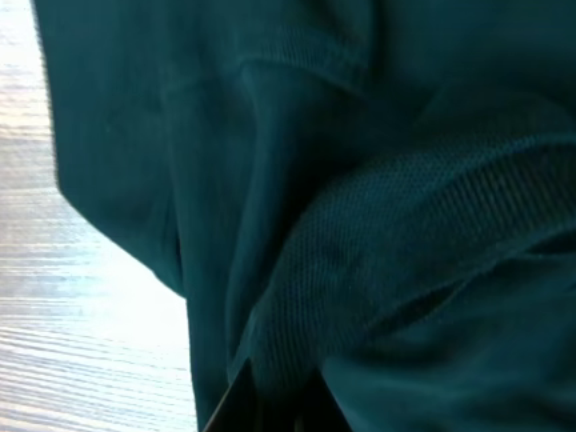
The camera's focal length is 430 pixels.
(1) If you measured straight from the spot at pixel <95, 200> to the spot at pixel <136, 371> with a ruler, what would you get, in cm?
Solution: I'd say 12.1 cm.
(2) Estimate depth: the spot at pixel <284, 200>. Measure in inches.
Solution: About 6.2 in from the camera.
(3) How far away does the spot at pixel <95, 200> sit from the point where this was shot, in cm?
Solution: The spot at pixel <95, 200> sits about 19.0 cm away.
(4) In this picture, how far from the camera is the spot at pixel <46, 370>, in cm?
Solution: Around 27.2 cm.
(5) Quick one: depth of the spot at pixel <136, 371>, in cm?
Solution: 25.7 cm or so.
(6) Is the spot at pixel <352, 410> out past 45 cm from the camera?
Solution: no
